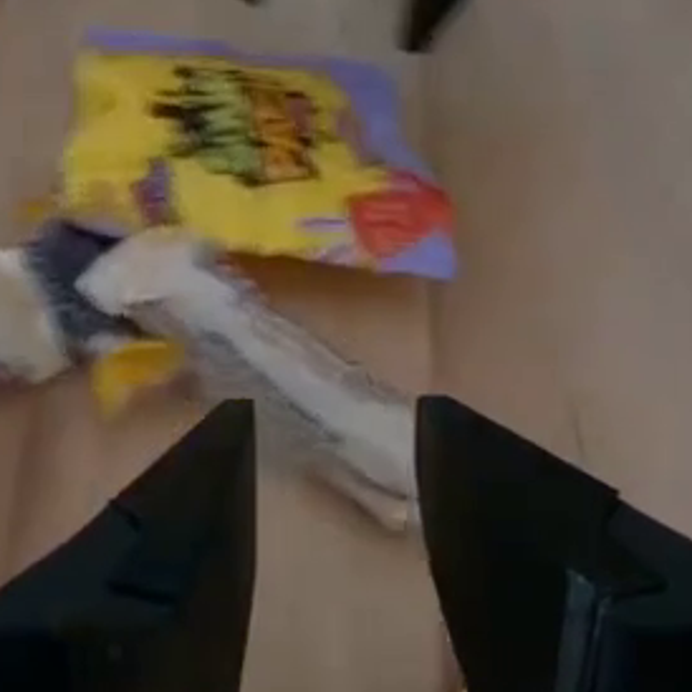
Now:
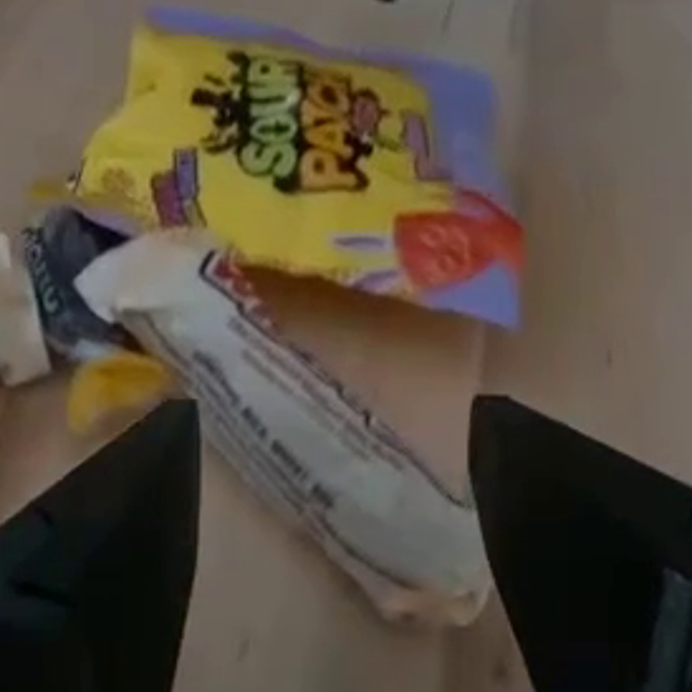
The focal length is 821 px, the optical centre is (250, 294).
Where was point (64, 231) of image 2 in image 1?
[59, 240]
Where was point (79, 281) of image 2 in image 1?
[82, 283]
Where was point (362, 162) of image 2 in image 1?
[309, 154]
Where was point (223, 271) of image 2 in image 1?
[216, 260]
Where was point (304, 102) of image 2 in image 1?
[251, 106]
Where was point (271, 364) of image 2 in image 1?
[273, 333]
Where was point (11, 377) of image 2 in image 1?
[36, 375]
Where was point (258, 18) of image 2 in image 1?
[188, 34]
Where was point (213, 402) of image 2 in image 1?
[224, 371]
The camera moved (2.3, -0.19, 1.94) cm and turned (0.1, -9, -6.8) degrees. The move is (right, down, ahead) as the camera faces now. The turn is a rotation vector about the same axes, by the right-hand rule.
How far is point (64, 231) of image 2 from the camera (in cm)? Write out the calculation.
In image 1: (59, 240)
Lens distortion: small
With the camera's turn undone = (59, 240) rotated by (-0.1, 9, 6.8) degrees = (198, 228)
Disparity in x = 198 - 64 = 134 px
Pixels from centre = 198 - 250 = -52 px
Depth = (focal length * move right - pixels from centre * move ahead) / disparity = (821 * 2.3 - (-52) * 1.94) / 134 = (1888.3 - (-100.88)) / 134 = 1989.18 / 134 = 14.8 cm
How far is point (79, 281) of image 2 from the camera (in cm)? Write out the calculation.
In image 1: (82, 283)
Lens distortion: small
With the camera's turn undone = (82, 283) rotated by (-0.1, 9, 6.8) degrees = (215, 273)
Disparity in x = 215 - 79 = 136 px
Pixels from centre = 215 - 250 = -35 px
Depth = (focal length * move right - pixels from centre * move ahead) / disparity = (821 * 2.3 - (-35) * 1.94) / 136 = (1888.3 - (-67.9)) / 136 = 1956.2 / 136 = 14.4 cm
